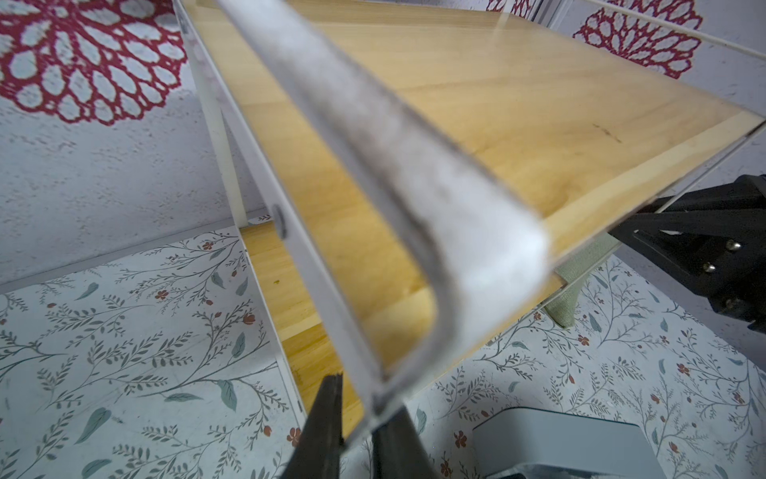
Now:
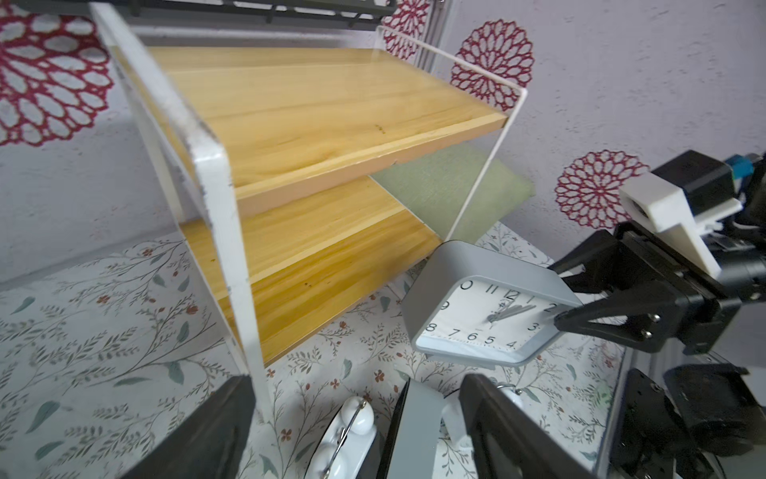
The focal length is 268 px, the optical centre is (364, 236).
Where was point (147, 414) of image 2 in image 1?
[196, 442]
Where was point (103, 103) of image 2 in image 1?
[176, 80]
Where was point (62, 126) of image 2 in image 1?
[133, 104]
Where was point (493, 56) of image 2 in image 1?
[632, 37]
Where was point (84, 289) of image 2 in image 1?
[145, 280]
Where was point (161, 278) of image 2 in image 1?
[220, 277]
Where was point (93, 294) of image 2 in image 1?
[153, 288]
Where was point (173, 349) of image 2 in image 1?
[227, 364]
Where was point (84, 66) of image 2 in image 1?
[159, 36]
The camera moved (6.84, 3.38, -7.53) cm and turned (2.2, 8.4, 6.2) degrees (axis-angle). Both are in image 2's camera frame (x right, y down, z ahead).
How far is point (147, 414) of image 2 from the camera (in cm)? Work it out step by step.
Same point in image 1: (196, 442)
Lens distortion: small, but non-square pixels can throw off triangulation
Depth ≈ 32.2 cm
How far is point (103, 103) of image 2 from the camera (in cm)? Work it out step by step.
Same point in image 1: (176, 80)
Lens distortion: small, but non-square pixels can throw off triangulation
Depth ≈ 37.6 cm
